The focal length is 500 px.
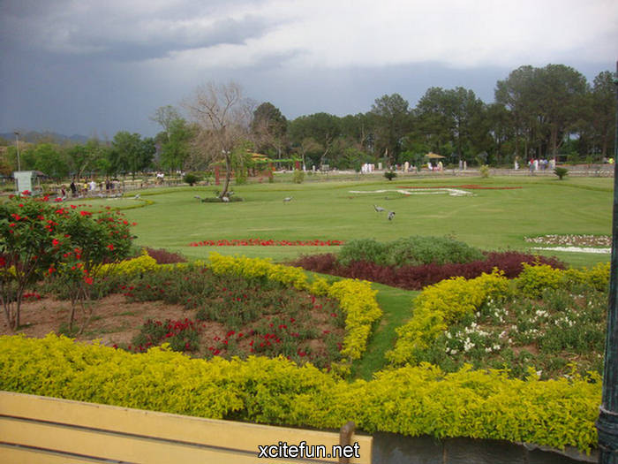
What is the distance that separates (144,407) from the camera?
3129mm

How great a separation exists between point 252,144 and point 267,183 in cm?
1484

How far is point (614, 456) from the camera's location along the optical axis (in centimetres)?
222

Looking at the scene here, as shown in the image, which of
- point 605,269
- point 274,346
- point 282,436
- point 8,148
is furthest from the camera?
point 8,148

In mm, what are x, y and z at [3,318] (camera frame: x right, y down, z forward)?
(-3824, 1085, 6219)

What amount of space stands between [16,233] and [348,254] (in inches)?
205

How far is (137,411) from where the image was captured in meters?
2.66

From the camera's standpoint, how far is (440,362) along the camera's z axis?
428 cm

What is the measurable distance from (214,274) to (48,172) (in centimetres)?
6228

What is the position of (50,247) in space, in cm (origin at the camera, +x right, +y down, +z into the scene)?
(-272, 17, 523)

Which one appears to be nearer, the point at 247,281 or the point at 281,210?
the point at 247,281

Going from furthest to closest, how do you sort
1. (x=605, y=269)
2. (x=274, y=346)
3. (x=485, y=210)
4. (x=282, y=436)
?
(x=485, y=210) > (x=605, y=269) > (x=274, y=346) > (x=282, y=436)

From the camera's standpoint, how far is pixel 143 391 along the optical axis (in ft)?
10.3

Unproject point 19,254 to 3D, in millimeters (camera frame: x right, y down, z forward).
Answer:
(-3074, 235, 5273)

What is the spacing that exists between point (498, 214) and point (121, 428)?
19.7 m

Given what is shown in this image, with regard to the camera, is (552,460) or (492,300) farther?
(492,300)

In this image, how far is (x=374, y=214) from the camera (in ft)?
69.6

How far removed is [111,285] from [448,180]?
37.3m

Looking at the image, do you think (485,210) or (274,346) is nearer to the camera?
(274,346)

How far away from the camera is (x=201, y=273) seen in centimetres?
752

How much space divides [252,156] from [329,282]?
47.0m

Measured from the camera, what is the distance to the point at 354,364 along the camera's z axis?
4664 millimetres

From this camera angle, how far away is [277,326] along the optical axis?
5.40 metres
